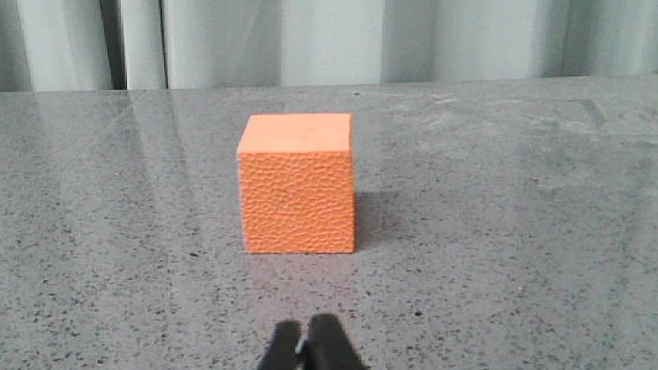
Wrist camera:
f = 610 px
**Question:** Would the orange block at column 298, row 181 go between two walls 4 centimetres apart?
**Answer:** No

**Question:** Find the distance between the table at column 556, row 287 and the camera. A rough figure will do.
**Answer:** 30 centimetres

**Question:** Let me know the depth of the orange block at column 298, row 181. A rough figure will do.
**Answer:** 31 centimetres

